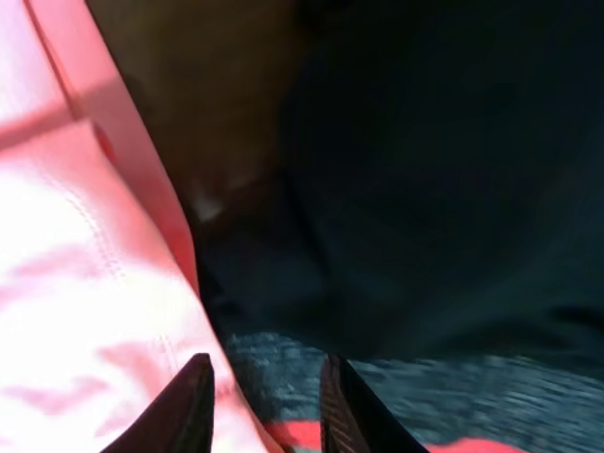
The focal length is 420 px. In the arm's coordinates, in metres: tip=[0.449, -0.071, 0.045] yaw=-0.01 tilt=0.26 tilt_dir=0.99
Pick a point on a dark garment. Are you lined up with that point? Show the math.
Dark garment: at (471, 231)
Spot straight below the gripper: (248, 314)
Gap right in the image ~ 0.060 m
Gap up in the image ~ 0.030 m
Image right, in the arm's axes = (cos(yaw), sin(yaw)) = (cos(-0.01), sin(-0.01)) = (1.000, -0.010)
Image up, in the arm's axes = (-sin(yaw), cos(yaw)) = (0.010, 1.000)
Move = gap right * image right + gap up * image up = 0.060 * (1.000, -0.010) + 0.030 * (0.010, 1.000) = (0.060, 0.029) m
Goal = tip + move = (0.449, -0.071) + (0.060, 0.029) = (0.509, -0.042) m
Distance to move = sqrt(0.060**2 + 0.029**2) = 0.067 m
Lined up (within 0.02 m)? 0.067 >= 0.02, so no
